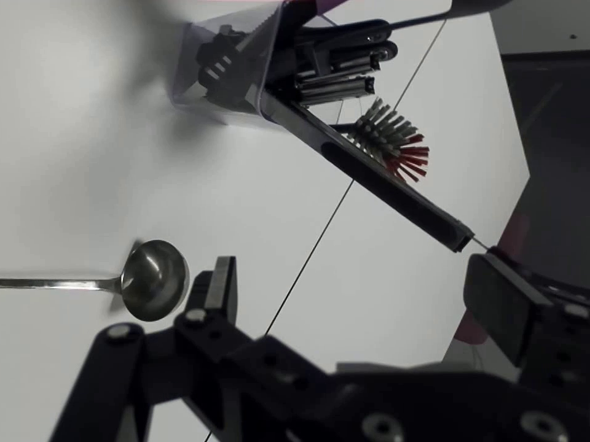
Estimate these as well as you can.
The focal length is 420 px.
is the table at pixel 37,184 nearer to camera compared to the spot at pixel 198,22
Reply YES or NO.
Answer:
YES
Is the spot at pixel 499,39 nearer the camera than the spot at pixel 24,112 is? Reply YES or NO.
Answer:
NO
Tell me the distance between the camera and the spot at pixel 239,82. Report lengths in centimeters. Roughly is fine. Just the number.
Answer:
37
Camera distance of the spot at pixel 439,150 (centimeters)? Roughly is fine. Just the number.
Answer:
92
